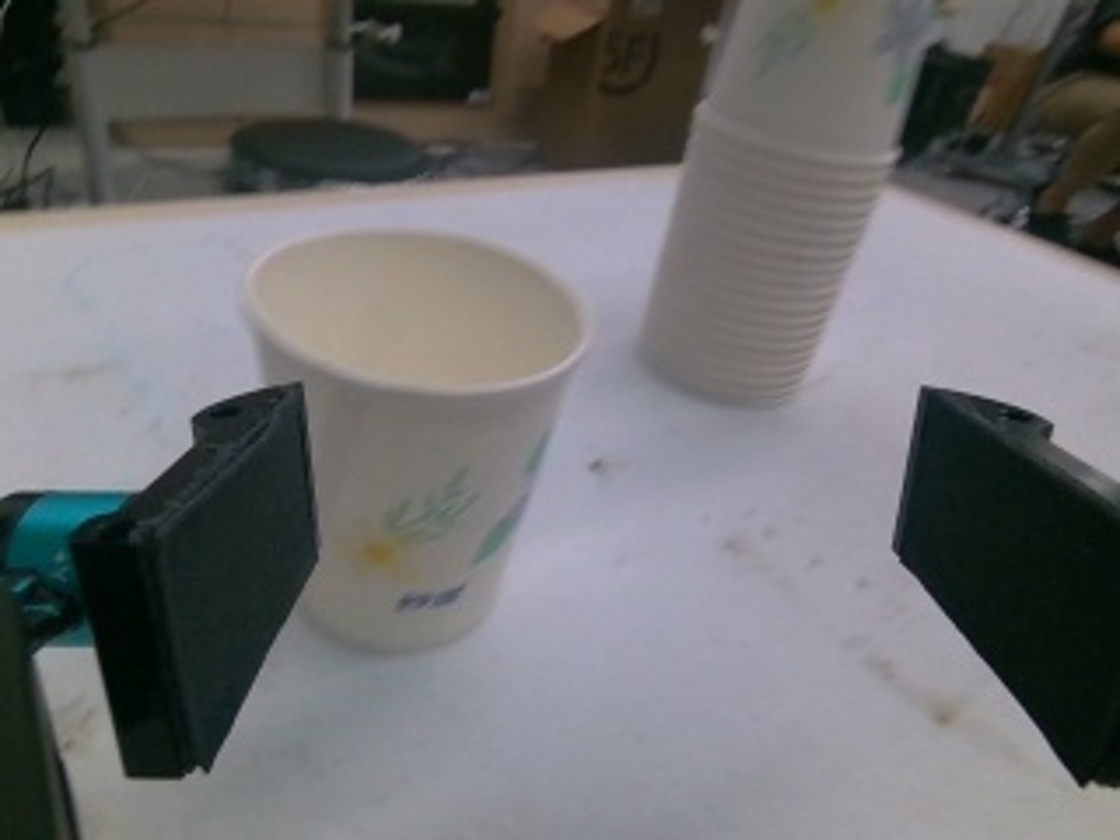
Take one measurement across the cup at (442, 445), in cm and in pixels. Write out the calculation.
True size ~ 9.4 cm
Edges: (399, 230), (478, 621)
Apparent size = sqrt((478 - 399)**2 + (621 - 230)**2) = 399 px
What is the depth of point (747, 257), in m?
0.269
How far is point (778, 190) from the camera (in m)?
0.255
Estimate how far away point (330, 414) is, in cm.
14.0
